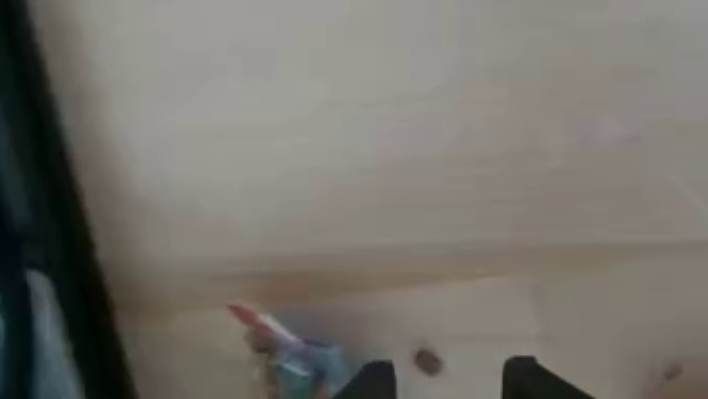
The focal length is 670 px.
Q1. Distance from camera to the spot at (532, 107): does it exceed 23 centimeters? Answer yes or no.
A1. No.

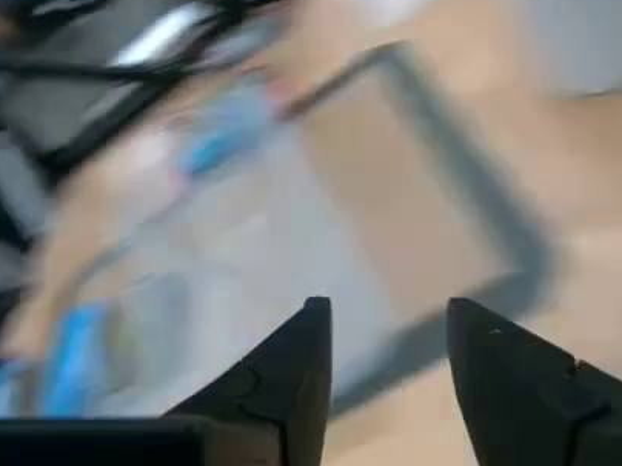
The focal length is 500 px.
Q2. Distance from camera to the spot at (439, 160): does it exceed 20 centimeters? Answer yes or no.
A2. Yes.

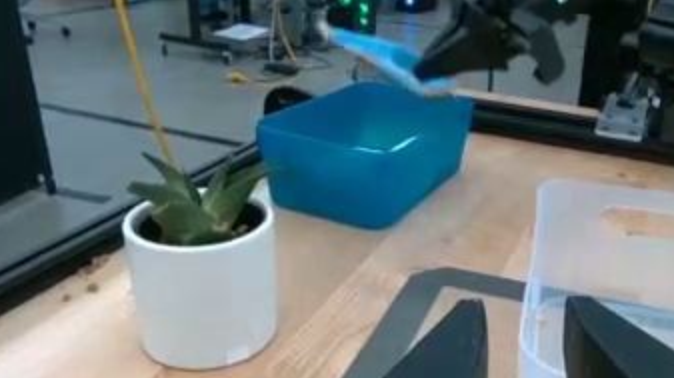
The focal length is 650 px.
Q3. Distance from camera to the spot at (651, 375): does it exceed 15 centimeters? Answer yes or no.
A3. No.

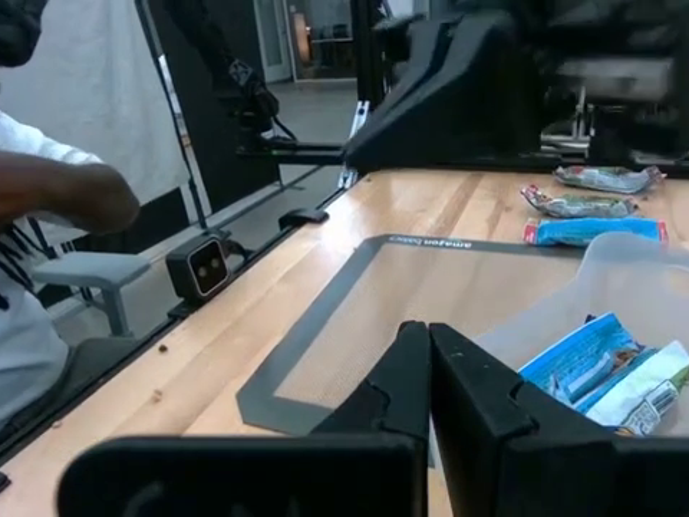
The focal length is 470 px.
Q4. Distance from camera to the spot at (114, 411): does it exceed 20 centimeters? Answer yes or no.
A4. Yes.

